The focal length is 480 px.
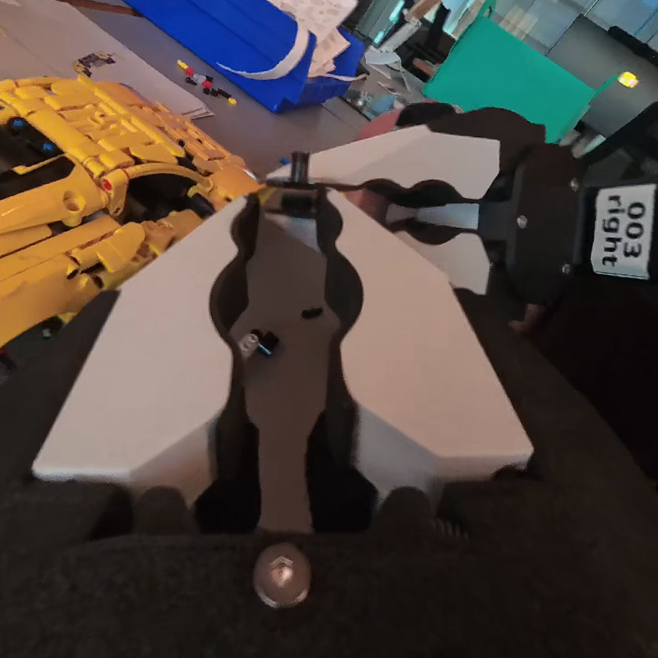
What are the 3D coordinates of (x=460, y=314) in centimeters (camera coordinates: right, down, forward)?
(2.4, -0.4, 9.2)

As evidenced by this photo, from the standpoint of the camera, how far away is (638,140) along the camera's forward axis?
1.232 metres

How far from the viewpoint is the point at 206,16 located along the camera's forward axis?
49.2 cm

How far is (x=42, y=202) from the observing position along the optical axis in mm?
160

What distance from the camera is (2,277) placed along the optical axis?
146 millimetres

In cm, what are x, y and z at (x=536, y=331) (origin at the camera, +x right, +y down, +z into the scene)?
(14.4, -0.3, 35.7)

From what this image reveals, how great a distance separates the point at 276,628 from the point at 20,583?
26mm

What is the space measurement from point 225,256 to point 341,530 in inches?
6.10

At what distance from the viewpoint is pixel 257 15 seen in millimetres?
469

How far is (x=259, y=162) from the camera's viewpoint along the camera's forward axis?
1.381ft

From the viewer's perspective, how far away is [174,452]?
0.224 ft

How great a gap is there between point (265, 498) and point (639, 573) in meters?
0.167

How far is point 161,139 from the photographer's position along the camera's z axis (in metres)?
0.216

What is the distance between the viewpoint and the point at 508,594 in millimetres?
56

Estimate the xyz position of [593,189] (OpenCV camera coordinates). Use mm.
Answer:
(124, -68, 228)
